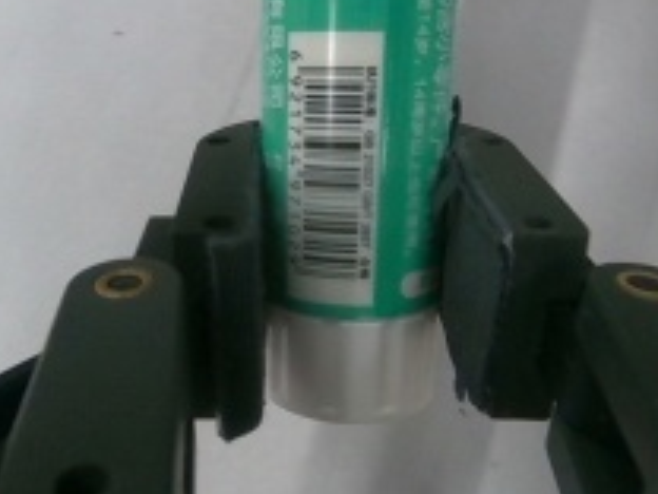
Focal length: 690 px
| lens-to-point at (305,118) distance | 0.080 m |
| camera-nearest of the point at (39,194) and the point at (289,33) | The point at (289,33) |
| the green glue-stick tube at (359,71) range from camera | 0.077 m |
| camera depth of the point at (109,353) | 0.061 m |
